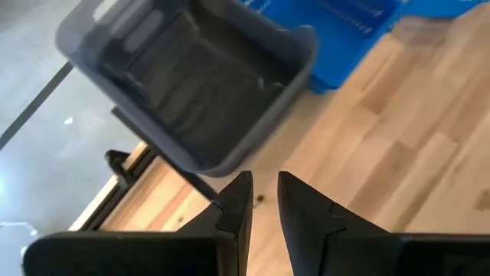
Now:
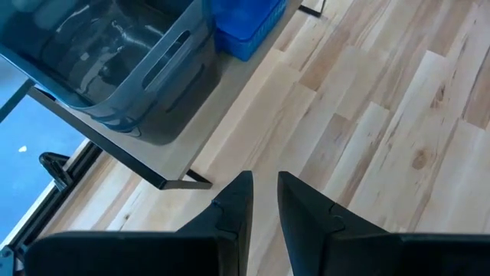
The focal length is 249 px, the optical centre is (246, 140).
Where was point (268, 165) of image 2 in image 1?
[321, 187]
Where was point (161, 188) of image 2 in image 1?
hidden
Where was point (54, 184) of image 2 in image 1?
[117, 181]
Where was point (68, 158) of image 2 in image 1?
[127, 155]
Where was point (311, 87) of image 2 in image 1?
[373, 109]
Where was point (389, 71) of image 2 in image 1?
[462, 100]
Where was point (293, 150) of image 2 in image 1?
[348, 175]
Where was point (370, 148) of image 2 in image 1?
[430, 182]
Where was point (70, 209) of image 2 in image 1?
[128, 205]
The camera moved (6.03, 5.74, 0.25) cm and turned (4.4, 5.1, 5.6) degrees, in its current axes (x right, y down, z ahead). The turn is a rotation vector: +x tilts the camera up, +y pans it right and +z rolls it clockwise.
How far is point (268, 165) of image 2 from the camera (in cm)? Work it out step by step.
Match in image 1: (321, 187)
Lens distortion: small
Corrected for the turn = (321, 187) rotated by (-4.4, -5.1, -5.6) degrees = (304, 199)
Parallax in x = 304 − 268 = 36 px
Pixels from centre = 304 − 246 = 58 px
Depth = (focal length × move right − pixels from centre × move ahead) / parallax = (249 × 6.03 − 58 × 0.25) / 36 = (1501.47 − 14.5) / 36 = 1486.97 / 36 = 41.3 cm
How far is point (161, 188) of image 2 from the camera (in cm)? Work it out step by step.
Match in image 1: hidden, so can't triangulate
Depth ≈ 23.9 cm
